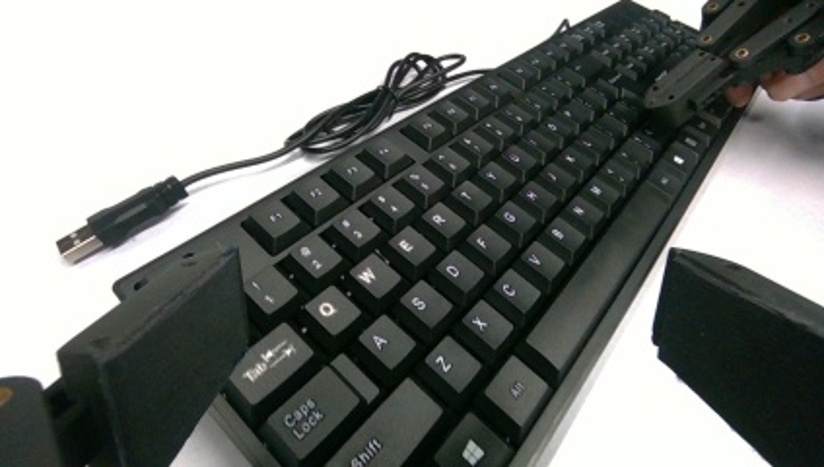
Reading the image from its right edge, does the long space bar near (x=556, y=339) come later than the USB plug near (x=121, y=218)? Answer: no
If the USB plug near (x=121, y=218) should be pushed away from the long space bar near (x=556, y=339), do the fingers go on its right or left side in the camera image? Answer: right
